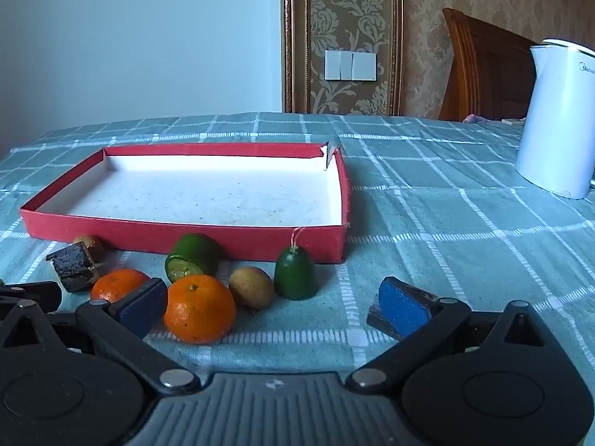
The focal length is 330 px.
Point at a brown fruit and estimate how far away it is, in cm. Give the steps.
Pixel: (251, 285)
Edge pixels: (230, 276), (273, 296)
Size in pixels = √((273 − 230)² + (296 − 276)²) = 47 px
Physical size ≈ 3.0 cm
Distance = focal length × physical size ÷ size in pixels = 330 × 3.0 ÷ 47 = 21.1 cm
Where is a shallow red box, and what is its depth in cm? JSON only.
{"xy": [246, 196], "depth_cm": 34.9}
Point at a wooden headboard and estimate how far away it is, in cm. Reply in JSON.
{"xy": [492, 71], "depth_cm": 97.9}
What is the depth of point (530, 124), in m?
0.387
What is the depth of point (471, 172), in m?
0.417
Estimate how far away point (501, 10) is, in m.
0.994
